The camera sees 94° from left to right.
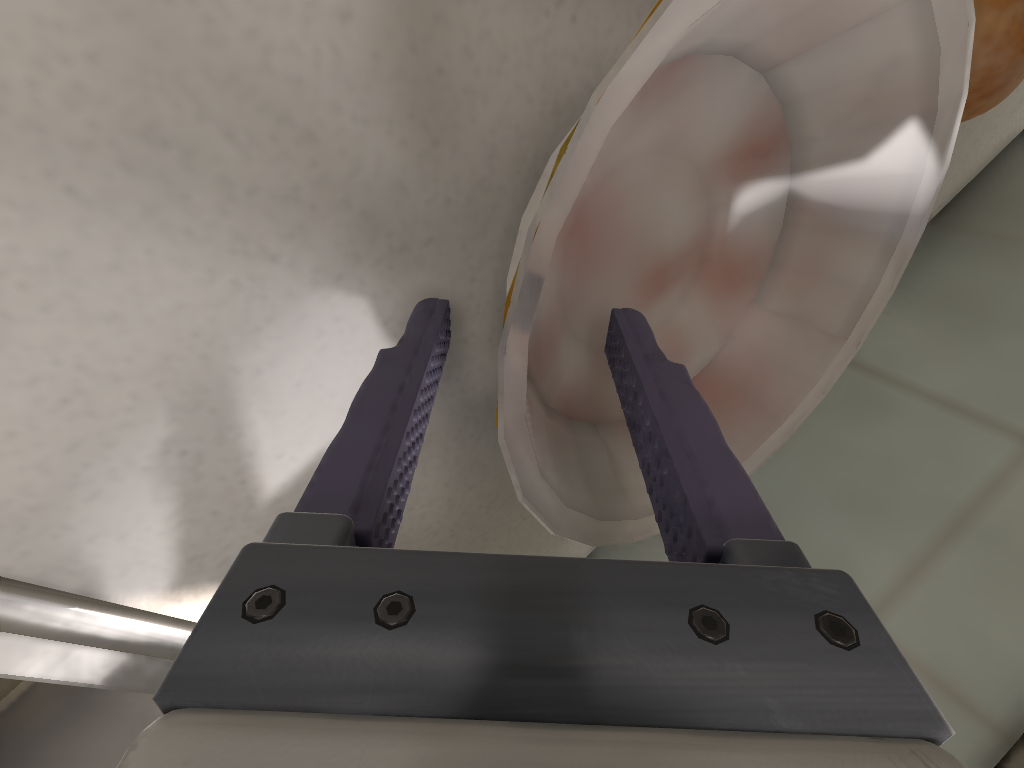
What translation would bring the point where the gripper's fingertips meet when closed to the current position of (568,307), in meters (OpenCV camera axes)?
(0.020, -0.015, 0.054)

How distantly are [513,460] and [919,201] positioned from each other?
223mm

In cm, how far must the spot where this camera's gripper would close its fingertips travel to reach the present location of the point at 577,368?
7.4

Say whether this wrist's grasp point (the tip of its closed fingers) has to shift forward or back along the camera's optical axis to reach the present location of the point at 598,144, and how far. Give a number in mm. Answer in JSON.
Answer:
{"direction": "back", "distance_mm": 55}

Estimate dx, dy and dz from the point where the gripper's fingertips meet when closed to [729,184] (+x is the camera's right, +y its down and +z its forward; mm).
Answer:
(99, -76, 64)

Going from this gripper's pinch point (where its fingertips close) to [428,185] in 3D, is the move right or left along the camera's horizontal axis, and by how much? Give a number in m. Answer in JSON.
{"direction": "left", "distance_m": 0.035}

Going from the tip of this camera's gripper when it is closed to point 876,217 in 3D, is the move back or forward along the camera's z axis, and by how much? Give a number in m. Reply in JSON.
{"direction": "forward", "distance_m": 0.058}

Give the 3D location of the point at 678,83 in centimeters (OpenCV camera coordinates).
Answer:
(6.2, -11.1, 17.6)

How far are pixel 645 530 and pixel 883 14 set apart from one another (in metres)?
0.214

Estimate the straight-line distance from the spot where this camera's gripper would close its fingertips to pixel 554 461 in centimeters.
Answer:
5.9

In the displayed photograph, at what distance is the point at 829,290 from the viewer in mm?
249

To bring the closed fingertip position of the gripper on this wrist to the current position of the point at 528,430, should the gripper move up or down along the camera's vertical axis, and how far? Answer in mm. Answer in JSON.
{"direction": "down", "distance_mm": 35}

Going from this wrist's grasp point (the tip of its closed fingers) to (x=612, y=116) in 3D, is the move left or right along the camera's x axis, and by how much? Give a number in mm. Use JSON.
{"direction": "right", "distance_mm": 17}

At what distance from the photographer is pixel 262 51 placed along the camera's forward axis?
0.124 m

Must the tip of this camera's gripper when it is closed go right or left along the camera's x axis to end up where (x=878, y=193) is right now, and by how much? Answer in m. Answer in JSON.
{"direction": "right", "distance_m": 0.163}

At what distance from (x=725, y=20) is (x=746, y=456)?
0.198m

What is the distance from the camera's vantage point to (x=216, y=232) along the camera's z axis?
0.451 feet

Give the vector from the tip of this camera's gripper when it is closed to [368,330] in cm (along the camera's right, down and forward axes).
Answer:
(-6.0, 0.1, 1.1)

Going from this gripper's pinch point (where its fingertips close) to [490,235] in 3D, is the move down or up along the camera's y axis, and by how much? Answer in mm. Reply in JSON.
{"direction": "up", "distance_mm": 37}

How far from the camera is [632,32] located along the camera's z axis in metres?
0.176
